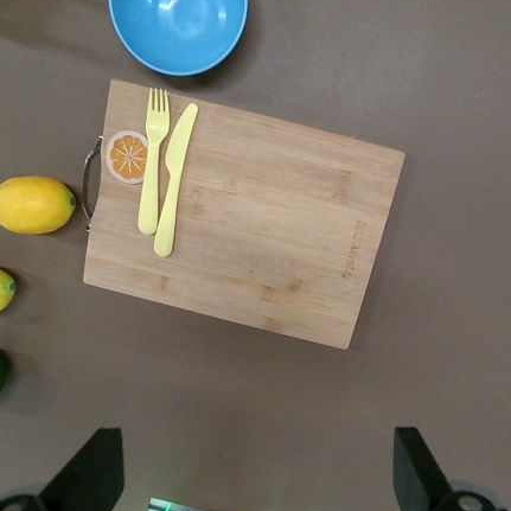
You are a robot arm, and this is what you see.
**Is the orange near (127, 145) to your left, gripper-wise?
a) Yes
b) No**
a) Yes

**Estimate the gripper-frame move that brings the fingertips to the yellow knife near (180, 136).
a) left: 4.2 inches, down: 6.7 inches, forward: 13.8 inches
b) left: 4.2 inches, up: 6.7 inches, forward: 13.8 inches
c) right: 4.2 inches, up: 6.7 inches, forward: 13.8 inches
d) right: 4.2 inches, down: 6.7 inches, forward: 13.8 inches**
b) left: 4.2 inches, up: 6.7 inches, forward: 13.8 inches

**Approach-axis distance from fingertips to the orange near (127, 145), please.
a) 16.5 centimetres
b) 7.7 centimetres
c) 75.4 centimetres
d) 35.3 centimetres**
d) 35.3 centimetres

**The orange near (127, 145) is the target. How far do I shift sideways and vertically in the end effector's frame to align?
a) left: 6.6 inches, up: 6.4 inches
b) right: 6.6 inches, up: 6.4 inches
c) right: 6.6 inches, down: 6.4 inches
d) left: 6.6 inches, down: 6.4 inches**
a) left: 6.6 inches, up: 6.4 inches

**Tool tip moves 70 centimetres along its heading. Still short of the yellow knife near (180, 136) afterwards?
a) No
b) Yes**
a) No

